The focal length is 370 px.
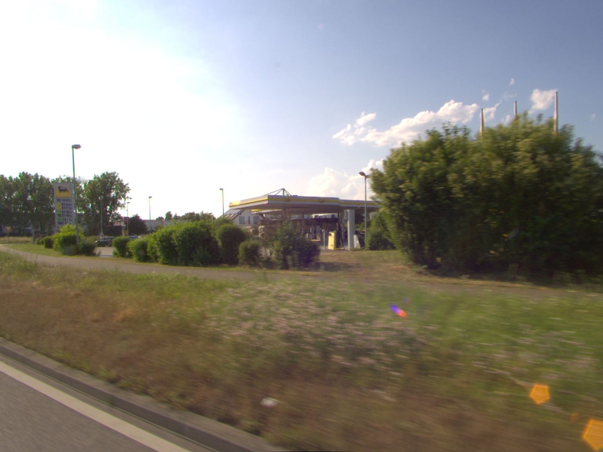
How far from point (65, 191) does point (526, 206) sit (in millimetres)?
44785

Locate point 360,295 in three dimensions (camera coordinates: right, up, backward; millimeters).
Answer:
(926, -1035, -5727)

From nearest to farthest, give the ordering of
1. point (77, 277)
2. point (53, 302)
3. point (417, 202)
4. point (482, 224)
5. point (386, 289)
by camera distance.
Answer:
point (386, 289) < point (53, 302) < point (482, 224) < point (417, 202) < point (77, 277)

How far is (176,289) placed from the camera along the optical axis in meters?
8.59

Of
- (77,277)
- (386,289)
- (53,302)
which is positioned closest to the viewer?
(386,289)

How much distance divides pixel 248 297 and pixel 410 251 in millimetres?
6193

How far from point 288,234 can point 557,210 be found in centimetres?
836

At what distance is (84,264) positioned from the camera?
56.4ft

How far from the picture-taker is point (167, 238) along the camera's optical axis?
55.6 ft

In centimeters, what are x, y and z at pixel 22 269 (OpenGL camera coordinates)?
(-960, -145, -1295)

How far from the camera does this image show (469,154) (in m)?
9.80

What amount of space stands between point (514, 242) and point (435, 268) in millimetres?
2398

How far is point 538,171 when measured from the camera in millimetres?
8211

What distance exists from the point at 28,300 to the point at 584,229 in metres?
13.5

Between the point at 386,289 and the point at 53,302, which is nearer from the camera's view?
the point at 386,289

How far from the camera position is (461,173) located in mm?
9320

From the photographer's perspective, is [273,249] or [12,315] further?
[273,249]

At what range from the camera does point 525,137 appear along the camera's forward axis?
9.01 metres

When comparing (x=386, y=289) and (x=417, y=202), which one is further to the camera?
(x=417, y=202)

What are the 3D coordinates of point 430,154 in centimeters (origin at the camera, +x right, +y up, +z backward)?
(361, 191, -1032)

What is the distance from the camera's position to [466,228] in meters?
9.82

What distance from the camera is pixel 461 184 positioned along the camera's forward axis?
895 centimetres

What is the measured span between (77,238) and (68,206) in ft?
49.3
